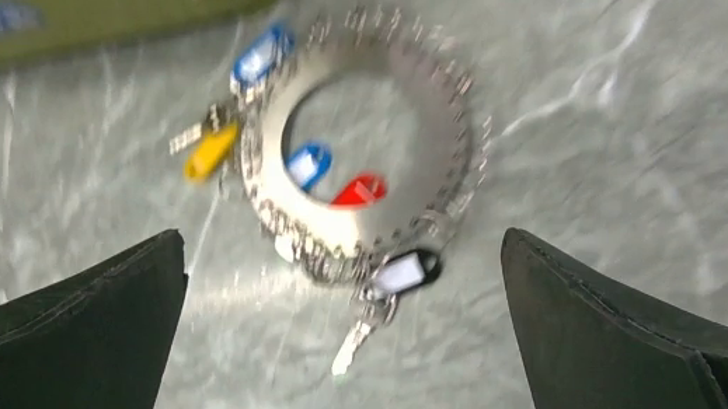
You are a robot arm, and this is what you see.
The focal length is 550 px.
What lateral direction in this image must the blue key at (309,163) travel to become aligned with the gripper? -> Right.
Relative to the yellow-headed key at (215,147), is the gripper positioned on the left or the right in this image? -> Right.
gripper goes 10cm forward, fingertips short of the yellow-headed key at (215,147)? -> Yes.
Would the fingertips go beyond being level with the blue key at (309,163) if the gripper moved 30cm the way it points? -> Yes.
